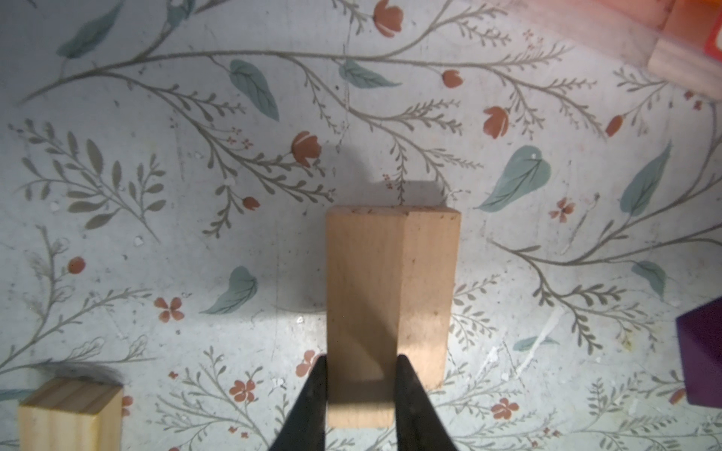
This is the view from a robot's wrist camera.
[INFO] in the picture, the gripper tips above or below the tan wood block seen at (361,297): Below.
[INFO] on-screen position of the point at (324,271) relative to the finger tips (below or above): Above.
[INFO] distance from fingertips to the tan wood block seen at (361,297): 3cm.
